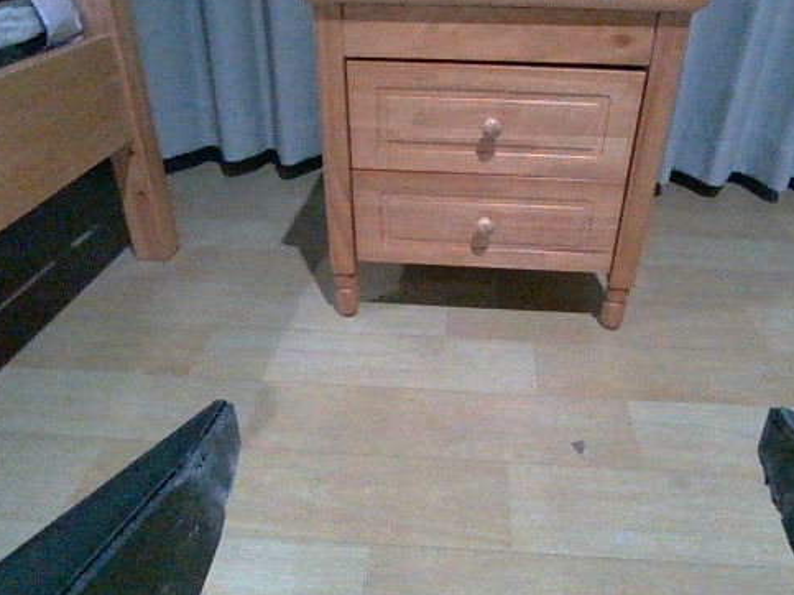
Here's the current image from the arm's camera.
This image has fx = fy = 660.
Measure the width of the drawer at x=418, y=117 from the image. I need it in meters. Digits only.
0.130
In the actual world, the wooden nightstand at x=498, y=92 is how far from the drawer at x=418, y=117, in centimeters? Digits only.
10.4
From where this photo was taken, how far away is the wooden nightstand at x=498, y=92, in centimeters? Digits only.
80.0
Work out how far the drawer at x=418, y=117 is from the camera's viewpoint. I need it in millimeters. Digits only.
818
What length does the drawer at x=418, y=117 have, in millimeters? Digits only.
357
